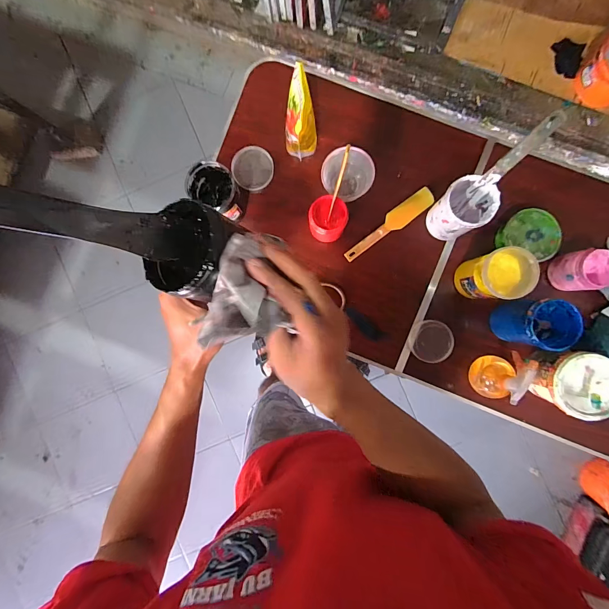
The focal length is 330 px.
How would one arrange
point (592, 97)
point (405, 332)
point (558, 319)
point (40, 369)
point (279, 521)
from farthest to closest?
point (40, 369) > point (592, 97) > point (405, 332) > point (558, 319) > point (279, 521)

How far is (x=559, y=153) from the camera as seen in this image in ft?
4.392

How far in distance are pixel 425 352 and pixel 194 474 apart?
1.160 m

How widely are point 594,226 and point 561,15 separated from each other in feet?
3.750

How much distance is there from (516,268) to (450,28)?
1.127m

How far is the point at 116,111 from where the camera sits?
1518mm

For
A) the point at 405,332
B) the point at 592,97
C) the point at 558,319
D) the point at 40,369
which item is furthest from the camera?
the point at 40,369

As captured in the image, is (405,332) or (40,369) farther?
(40,369)

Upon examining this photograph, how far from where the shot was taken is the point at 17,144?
1.332 metres

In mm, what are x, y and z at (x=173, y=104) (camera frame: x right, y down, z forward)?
(-594, -905, 1483)

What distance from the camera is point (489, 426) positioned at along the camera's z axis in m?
1.447

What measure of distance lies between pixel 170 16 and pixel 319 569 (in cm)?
193.5

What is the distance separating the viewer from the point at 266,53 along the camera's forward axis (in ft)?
4.455

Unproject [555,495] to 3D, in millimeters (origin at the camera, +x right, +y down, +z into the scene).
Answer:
(1053, 801, 1375)

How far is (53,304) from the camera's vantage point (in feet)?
4.931

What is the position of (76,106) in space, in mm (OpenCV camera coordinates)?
(-1064, -923, 1526)

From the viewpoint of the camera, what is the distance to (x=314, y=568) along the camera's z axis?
25.5cm

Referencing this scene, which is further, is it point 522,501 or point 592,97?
point 522,501

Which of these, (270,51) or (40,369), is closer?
(270,51)

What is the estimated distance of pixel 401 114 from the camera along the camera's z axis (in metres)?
0.750

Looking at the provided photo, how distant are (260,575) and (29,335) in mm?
1759

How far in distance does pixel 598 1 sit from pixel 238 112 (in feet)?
5.061

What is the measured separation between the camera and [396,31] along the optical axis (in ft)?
4.407
